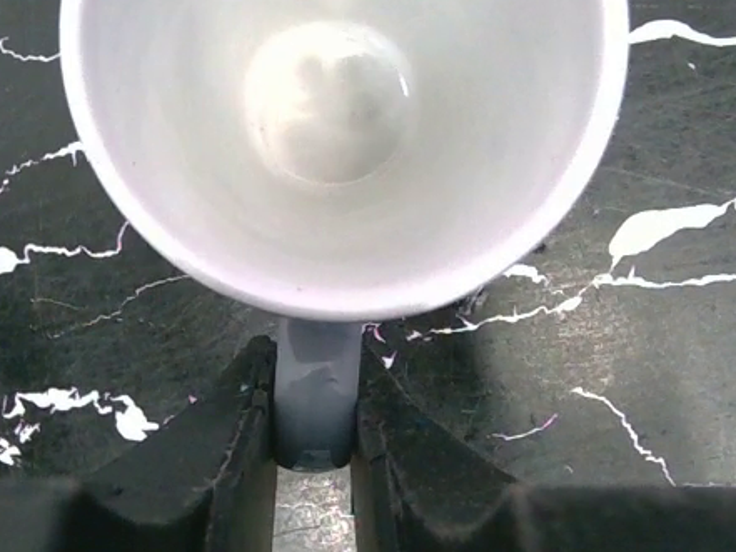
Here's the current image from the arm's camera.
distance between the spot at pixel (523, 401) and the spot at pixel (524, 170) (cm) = 9.0
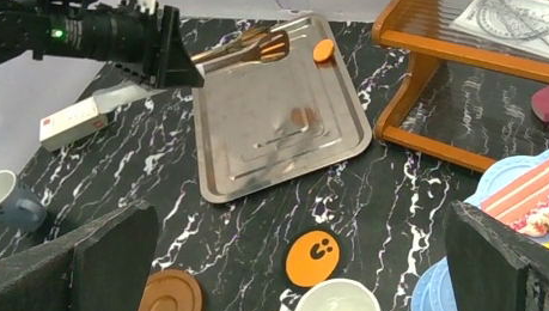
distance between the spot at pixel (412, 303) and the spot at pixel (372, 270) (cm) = 7.1
